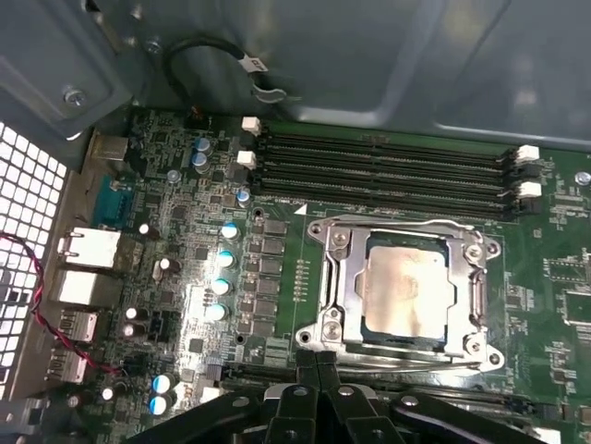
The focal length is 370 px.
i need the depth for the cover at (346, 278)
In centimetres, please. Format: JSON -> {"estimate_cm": 18.4}
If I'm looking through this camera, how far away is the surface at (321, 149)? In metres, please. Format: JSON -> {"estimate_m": 0.206}
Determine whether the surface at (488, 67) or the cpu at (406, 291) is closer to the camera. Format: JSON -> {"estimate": "surface at (488, 67)"}
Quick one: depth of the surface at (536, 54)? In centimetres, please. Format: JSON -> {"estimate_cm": 14.7}
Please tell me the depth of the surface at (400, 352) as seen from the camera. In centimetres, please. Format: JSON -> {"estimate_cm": 17.8}
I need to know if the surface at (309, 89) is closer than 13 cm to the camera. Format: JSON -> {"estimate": false}
